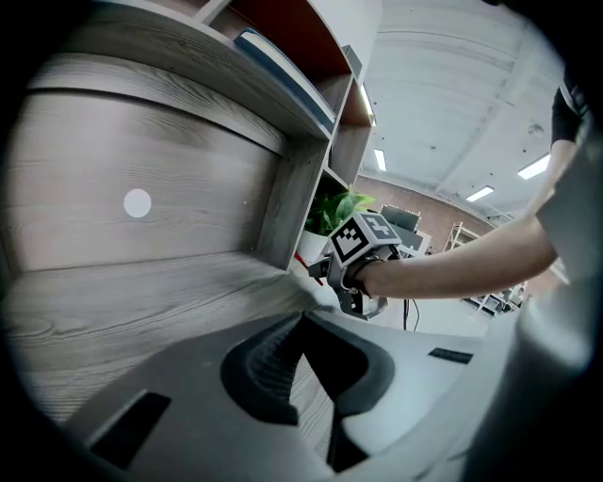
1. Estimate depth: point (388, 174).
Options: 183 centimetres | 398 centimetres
398 centimetres
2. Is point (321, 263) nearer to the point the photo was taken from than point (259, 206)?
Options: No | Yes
Yes
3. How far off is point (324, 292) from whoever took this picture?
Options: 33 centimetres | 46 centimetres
33 centimetres
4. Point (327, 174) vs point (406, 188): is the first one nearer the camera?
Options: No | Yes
Yes
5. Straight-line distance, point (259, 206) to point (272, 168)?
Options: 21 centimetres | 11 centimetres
11 centimetres
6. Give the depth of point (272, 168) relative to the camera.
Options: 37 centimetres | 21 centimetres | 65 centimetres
37 centimetres
